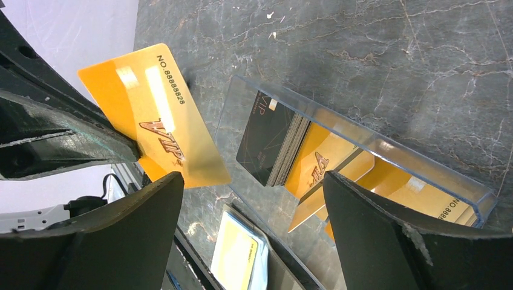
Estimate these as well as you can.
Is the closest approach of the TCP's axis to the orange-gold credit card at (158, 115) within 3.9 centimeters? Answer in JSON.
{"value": false}
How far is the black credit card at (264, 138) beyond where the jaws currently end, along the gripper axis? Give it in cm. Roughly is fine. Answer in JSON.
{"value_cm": 8}
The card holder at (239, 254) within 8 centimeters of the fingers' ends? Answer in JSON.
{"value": false}
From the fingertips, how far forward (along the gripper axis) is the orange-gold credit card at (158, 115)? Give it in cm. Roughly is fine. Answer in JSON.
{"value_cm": 2}
